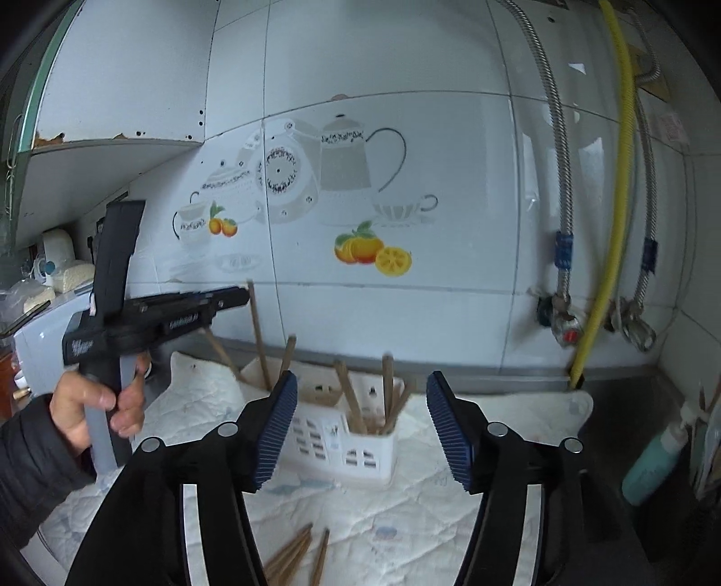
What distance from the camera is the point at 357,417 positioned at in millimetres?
265

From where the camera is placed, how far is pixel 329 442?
0.281m

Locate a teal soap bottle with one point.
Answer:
[654, 464]

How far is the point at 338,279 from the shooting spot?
1.211ft

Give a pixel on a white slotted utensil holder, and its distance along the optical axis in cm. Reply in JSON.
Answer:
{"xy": [343, 433], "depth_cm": 26.9}

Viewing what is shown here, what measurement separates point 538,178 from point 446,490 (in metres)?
0.397

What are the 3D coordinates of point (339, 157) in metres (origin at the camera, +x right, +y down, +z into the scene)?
(-0.025, -0.184, 0.308)

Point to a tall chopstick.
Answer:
[258,334]

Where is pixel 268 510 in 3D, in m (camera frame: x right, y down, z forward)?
(-0.113, 0.252, 0.262)

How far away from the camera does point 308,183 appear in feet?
1.086

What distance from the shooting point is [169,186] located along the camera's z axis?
1.290ft

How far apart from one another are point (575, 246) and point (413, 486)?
36.4 cm

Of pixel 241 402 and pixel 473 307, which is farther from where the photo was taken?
pixel 241 402

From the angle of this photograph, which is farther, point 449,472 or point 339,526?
point 449,472

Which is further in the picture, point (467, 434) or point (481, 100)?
point (481, 100)

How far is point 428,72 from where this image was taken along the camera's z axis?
0.237 metres

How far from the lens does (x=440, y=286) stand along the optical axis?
0.333 metres

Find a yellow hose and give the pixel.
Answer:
(617, 226)

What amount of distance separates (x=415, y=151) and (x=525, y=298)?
22.4 cm

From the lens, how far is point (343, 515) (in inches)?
10.26

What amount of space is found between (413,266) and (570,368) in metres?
0.278
